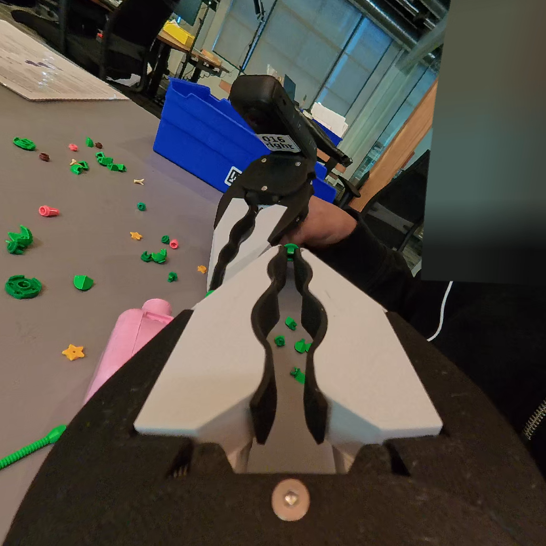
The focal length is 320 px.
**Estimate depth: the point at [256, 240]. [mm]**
Roughly 287 mm from the viewpoint.

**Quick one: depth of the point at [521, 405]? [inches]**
I'd estimate 8.3 in.

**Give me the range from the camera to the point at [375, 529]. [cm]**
Roughly 4.5 cm from the viewpoint.

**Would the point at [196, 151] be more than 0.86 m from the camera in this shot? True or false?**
False

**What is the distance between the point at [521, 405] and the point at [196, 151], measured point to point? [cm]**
That's roughly 48.7 cm.

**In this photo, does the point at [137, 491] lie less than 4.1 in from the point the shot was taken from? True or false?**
True

